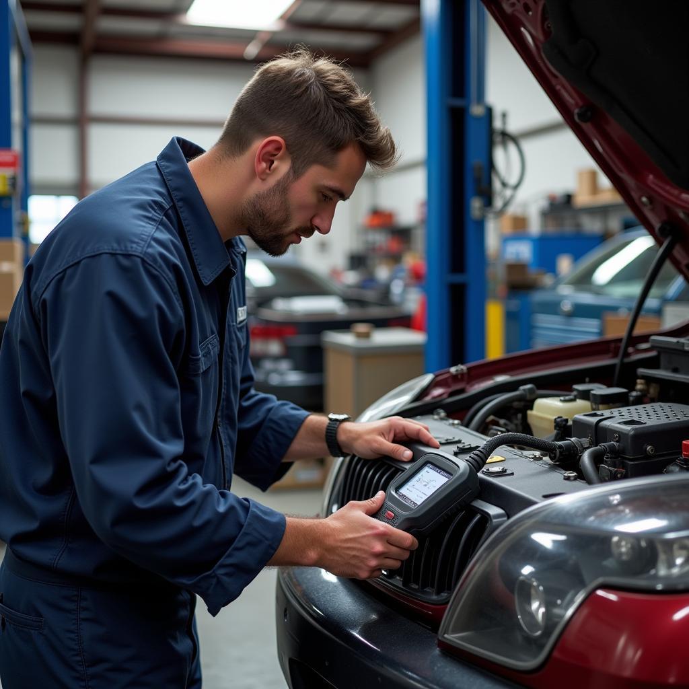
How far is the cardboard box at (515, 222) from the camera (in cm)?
1021.9
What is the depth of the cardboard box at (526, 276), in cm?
634.0
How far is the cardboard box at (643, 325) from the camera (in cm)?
422.7
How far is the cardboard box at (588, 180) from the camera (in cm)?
854.7
